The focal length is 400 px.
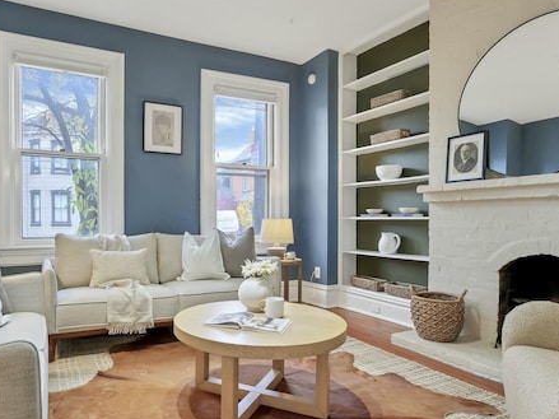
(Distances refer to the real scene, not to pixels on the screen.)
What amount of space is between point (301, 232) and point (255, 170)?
0.93 meters

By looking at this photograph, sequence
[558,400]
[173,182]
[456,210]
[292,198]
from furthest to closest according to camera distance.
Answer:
[292,198]
[173,182]
[456,210]
[558,400]

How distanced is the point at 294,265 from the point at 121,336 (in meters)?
2.01

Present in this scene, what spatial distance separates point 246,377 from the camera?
2.45 meters

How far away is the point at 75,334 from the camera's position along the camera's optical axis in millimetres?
2597

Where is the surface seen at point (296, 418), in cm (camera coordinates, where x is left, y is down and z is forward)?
(-8, 103, 195)

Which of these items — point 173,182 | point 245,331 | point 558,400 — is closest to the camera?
point 558,400

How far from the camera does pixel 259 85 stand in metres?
4.63

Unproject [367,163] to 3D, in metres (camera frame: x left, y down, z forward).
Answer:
(-0.94, -0.49, 4.57)

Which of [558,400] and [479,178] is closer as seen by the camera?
[558,400]

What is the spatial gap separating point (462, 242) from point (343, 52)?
2.44 meters

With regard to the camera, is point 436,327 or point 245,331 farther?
point 436,327

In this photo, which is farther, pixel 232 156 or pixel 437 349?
pixel 232 156

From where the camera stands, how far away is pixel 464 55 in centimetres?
336

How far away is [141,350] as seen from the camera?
2.84 meters

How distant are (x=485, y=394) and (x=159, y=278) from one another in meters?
2.49

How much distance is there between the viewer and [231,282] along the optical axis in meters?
3.39

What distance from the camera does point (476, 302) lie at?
3.17 metres

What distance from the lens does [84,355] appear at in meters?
2.68

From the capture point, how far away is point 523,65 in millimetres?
3016

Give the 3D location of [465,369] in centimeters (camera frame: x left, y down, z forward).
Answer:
(-119, 105, 273)

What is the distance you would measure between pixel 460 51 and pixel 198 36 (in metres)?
2.40

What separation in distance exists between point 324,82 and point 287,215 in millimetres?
1550
